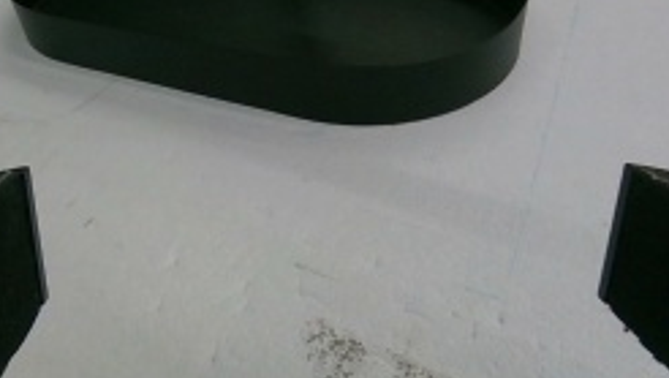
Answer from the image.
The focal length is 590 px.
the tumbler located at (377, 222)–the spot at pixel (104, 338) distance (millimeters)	No tumbler in this image
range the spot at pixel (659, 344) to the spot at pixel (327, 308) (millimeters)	110
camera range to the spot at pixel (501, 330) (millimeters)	184
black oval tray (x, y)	(267, 9)
